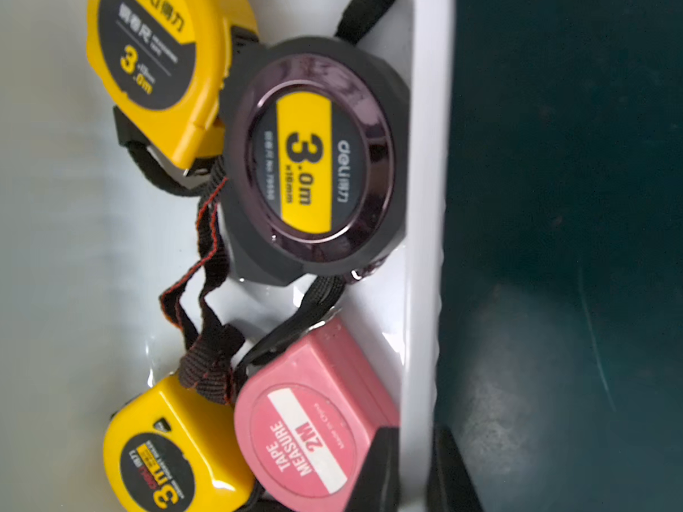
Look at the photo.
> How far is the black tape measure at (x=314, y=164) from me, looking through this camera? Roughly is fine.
roughly 4 inches
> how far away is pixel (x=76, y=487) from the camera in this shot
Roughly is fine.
roughly 7 inches
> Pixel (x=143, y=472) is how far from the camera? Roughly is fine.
roughly 6 inches
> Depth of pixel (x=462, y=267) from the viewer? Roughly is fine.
roughly 5 inches
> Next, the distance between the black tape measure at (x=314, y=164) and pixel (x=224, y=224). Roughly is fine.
roughly 2 inches
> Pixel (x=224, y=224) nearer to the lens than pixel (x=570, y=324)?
nope
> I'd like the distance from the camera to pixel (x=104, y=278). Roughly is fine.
roughly 7 inches
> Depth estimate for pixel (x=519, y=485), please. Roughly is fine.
roughly 6 inches
